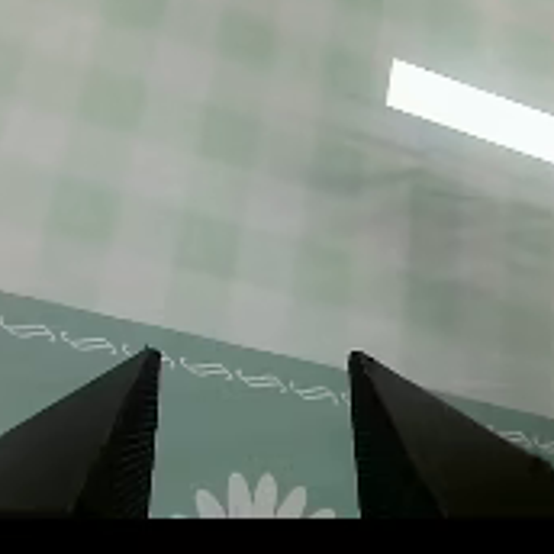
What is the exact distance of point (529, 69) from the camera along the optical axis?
0.609 metres

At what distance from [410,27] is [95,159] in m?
0.267

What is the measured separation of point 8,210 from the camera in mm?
445

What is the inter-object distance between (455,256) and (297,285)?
0.396ft

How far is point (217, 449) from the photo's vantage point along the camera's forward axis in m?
0.442

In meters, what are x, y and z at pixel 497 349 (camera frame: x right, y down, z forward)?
(0.148, 0.049, 0.522)

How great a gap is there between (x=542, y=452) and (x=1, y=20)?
1.452 ft

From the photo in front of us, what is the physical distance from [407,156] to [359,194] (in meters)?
0.053

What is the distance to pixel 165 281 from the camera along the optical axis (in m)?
0.462

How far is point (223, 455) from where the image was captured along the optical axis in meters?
0.442

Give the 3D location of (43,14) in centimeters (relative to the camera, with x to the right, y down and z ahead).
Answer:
(-14.9, -16.7, 48.7)

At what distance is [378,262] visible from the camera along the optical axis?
1.684 ft

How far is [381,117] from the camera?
1.804 ft

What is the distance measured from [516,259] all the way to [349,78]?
175mm

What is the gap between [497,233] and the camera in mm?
553

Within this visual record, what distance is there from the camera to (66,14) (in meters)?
0.492

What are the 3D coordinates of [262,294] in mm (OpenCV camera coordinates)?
(-9, 11, 480)

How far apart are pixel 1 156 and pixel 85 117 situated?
5.7 centimetres
